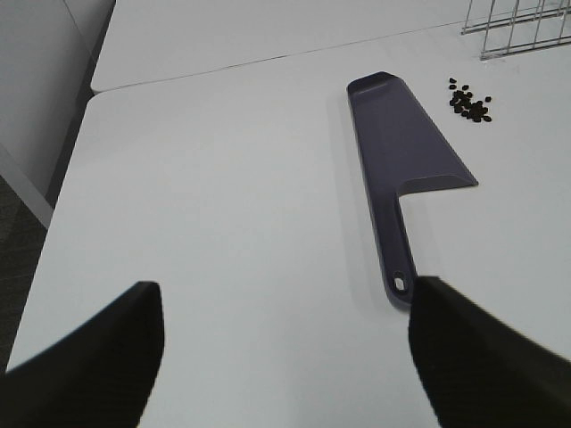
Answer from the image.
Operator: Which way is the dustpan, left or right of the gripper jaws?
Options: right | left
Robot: right
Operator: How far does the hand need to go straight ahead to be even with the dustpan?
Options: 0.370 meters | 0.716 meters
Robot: 0.370 meters
